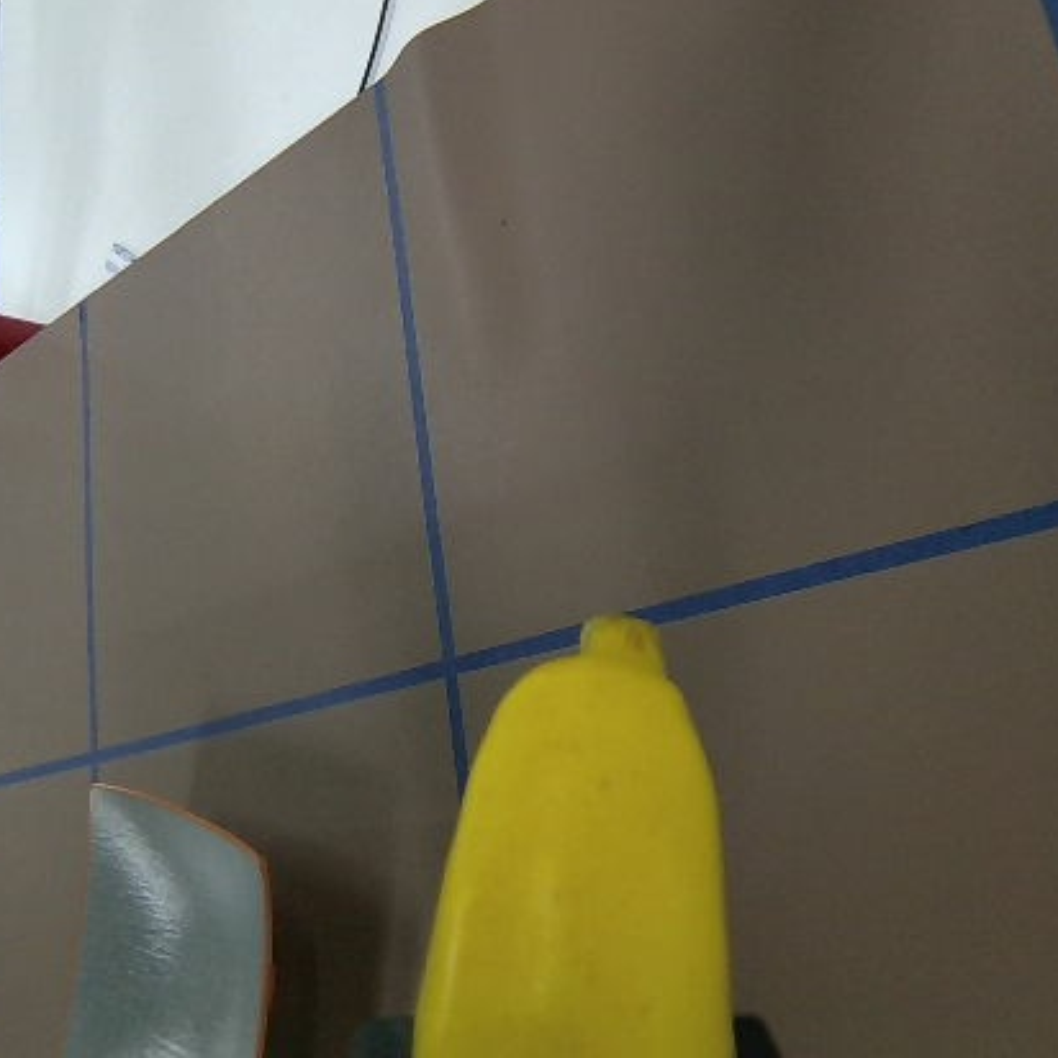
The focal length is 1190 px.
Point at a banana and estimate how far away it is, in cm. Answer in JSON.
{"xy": [579, 943], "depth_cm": 13.3}
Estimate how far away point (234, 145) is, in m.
1.128
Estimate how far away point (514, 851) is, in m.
0.142
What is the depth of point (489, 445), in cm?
69.1
